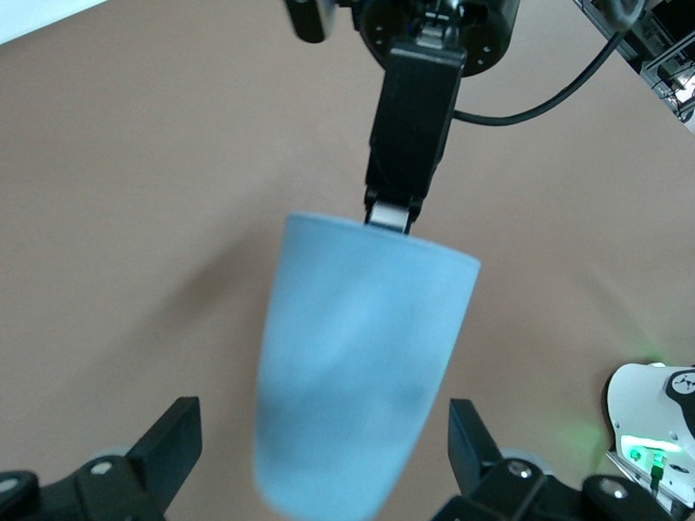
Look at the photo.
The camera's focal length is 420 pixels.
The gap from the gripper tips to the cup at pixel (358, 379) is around 0.096 meters.
